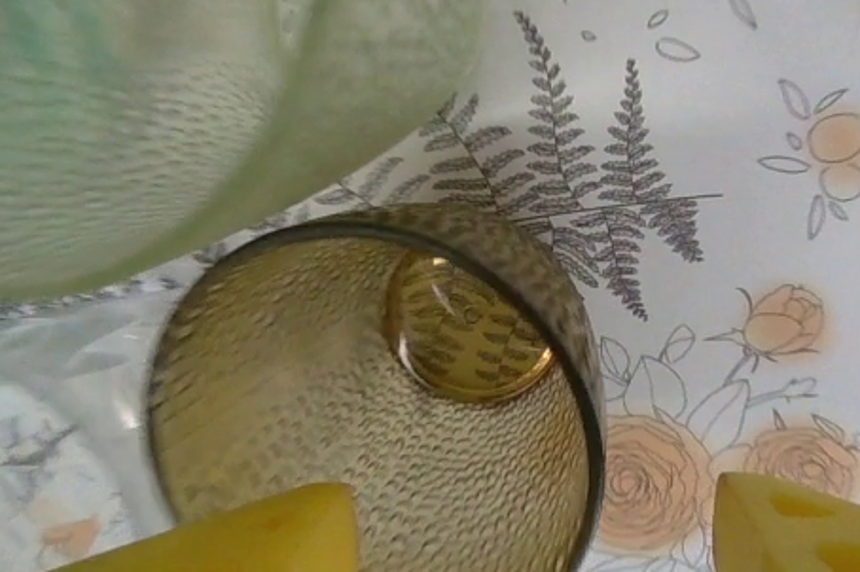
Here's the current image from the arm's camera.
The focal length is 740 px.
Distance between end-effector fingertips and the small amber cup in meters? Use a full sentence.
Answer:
The Euclidean distance from the gripper fingertips to the small amber cup is 0.084 metres.
